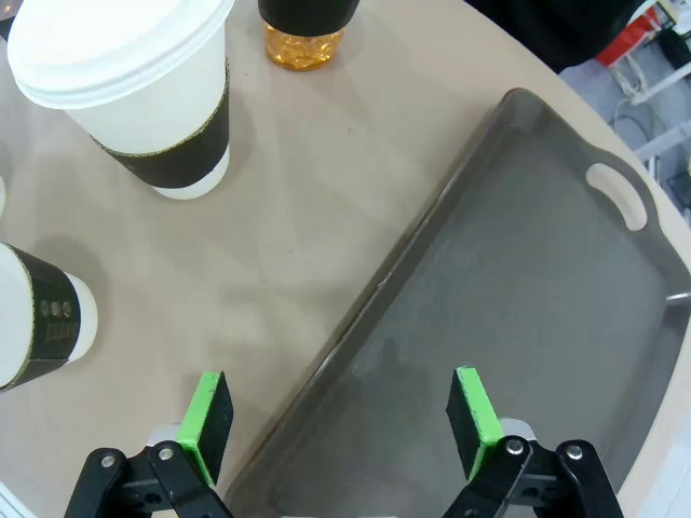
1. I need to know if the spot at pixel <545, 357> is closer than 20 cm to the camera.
no
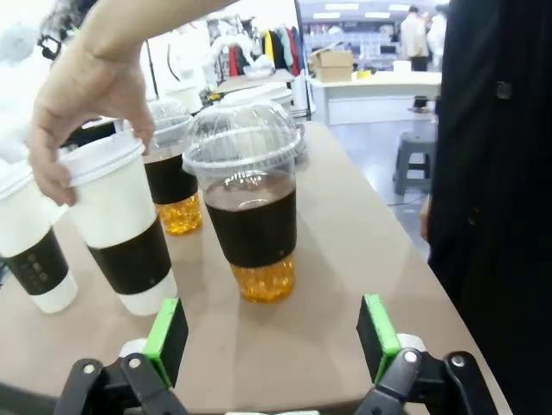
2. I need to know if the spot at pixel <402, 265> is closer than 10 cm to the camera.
no
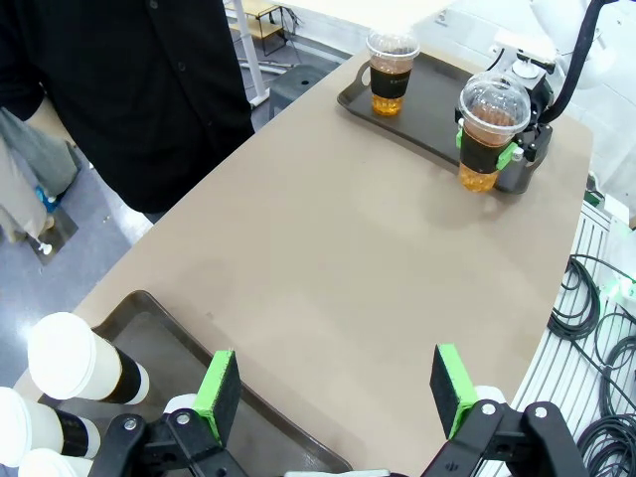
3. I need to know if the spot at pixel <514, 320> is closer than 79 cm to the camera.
yes
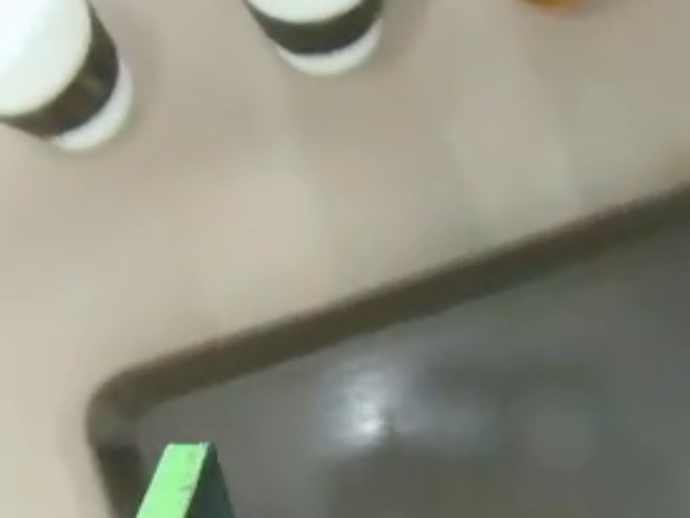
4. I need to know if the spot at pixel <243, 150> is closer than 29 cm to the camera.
no
